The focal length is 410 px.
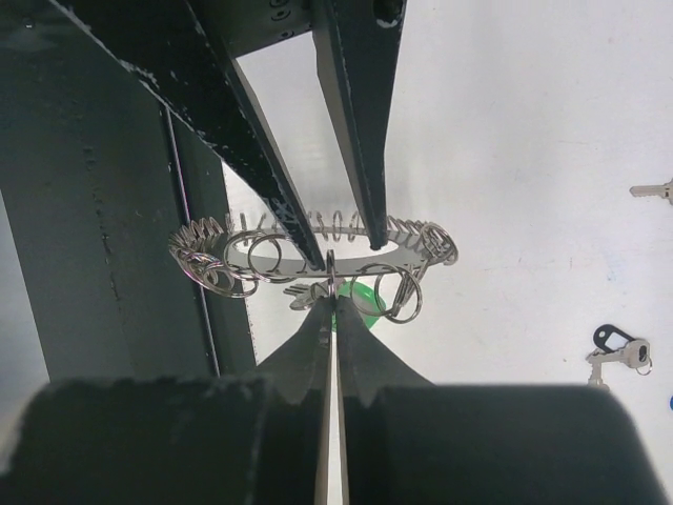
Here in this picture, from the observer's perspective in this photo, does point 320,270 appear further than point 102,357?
No

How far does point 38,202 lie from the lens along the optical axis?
1.011 feet

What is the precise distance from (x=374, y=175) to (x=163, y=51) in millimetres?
64

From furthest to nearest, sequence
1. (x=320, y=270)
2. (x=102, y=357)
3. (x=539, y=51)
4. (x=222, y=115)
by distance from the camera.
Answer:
(x=102, y=357)
(x=539, y=51)
(x=320, y=270)
(x=222, y=115)

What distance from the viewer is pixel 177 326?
330mm

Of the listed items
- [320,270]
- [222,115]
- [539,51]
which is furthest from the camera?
[539,51]

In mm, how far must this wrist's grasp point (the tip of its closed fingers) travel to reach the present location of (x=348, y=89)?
77

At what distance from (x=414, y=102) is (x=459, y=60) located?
0.147 feet

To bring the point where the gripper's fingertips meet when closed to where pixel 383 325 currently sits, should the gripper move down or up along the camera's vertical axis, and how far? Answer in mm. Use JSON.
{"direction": "down", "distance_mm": 38}

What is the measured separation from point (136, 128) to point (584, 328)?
1.287 feet

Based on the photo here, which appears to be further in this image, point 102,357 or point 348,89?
point 102,357

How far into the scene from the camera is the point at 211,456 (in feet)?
0.098

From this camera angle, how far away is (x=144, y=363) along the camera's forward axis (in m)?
0.333

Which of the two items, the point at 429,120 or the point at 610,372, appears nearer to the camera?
the point at 429,120

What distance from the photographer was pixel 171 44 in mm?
80

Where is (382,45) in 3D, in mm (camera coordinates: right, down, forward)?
(10, -49, 94)

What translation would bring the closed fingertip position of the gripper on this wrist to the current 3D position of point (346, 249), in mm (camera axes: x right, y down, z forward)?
(8, -24, 177)

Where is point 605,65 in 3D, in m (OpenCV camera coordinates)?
(0.203, -0.146, 0.309)

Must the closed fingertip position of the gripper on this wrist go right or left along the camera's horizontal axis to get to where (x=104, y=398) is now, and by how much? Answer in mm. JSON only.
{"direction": "left", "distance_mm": 17}

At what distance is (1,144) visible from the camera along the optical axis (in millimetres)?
301

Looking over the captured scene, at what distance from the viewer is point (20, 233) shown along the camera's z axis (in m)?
0.312

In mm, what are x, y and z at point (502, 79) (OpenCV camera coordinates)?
(124, -135, 308)

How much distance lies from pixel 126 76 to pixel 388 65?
272 millimetres

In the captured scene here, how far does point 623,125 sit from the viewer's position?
317 mm

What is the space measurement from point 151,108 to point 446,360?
0.998 ft

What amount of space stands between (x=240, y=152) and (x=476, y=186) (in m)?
0.256

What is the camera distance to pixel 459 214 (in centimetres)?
32.4
